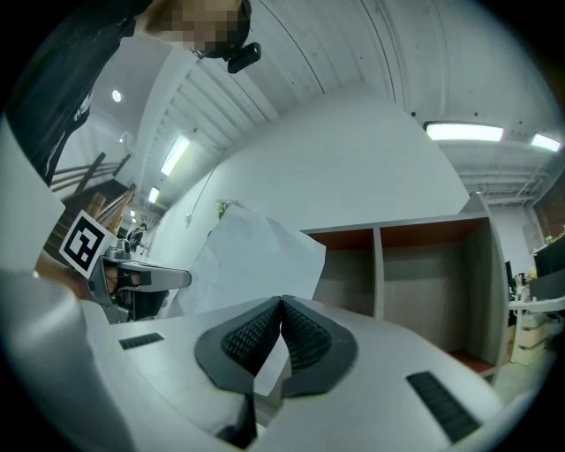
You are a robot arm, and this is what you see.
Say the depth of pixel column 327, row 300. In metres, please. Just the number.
0.325
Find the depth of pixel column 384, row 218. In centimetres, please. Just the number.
32.9
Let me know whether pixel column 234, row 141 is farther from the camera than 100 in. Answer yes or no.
No
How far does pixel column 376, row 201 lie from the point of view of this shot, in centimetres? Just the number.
36.1
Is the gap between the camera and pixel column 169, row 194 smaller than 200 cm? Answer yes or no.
No
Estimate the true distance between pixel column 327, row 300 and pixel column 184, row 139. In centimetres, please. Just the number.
225.5
